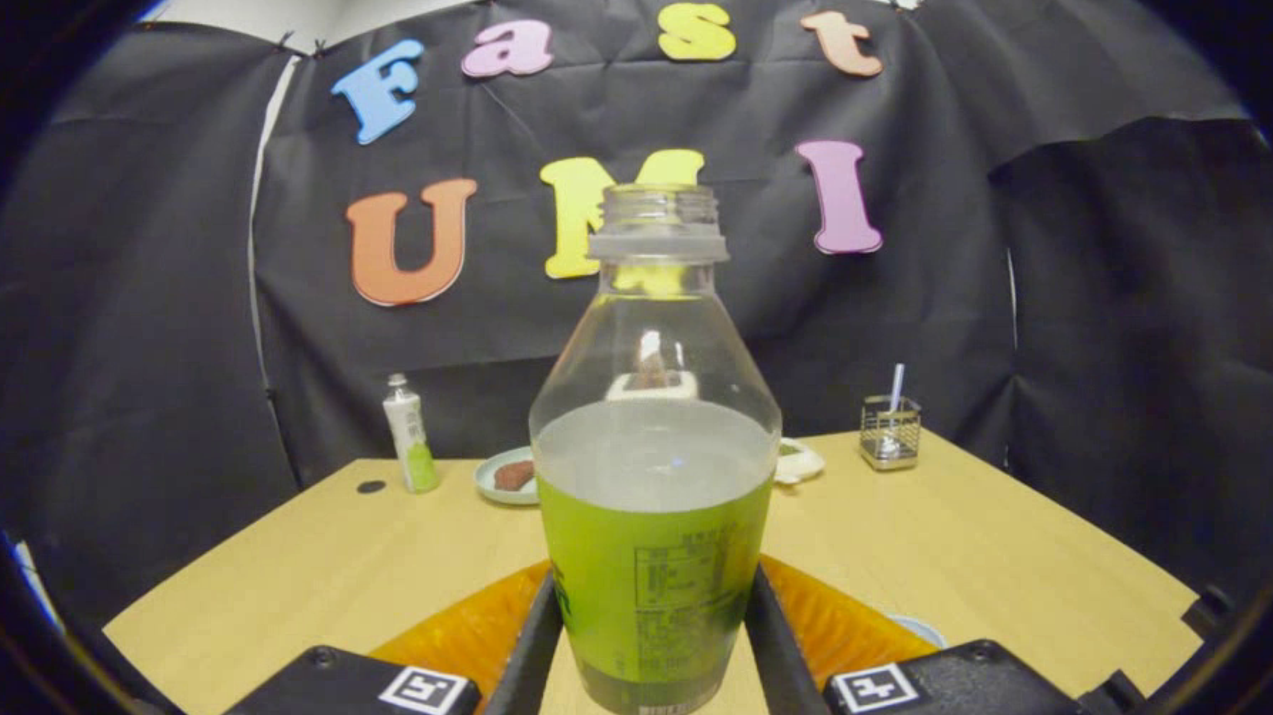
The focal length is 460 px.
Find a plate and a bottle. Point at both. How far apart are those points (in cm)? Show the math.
Plate: pixel (521, 496), depth ≈ 56.8 cm
Bottle: pixel (653, 413), depth ≈ 9.6 cm
Gap in the image plane ≈ 24.2 cm
Depth gap = 56.8 - 9.6 = 47.2 cm
Distance = sqrt(gap in the image plane^2 + depth gap^2) = sqrt(24.2^2 + 47.2^2) = 53.0 cm
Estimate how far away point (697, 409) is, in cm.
9.8
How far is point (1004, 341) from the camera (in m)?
0.862
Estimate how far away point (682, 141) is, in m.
0.794
